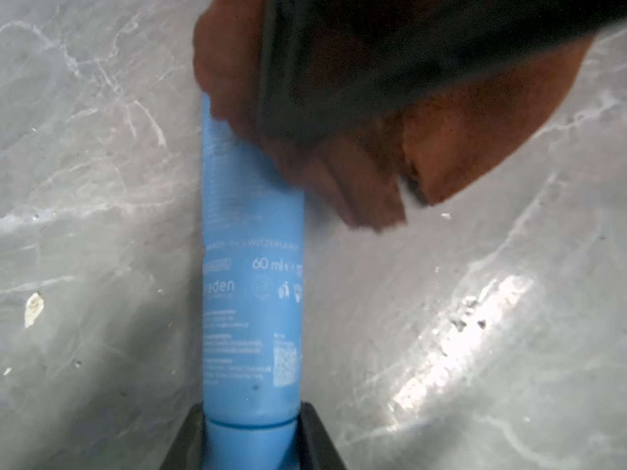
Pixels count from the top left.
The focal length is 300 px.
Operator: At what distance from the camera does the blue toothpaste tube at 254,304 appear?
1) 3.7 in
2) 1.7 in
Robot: 1)
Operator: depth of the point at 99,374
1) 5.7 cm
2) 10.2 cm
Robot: 2)
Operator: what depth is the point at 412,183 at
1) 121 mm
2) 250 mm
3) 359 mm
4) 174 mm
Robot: 1)
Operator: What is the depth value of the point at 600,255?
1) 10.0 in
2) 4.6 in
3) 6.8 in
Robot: 2)
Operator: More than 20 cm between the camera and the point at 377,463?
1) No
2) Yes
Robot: 1)
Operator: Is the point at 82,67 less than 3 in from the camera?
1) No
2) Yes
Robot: 1)
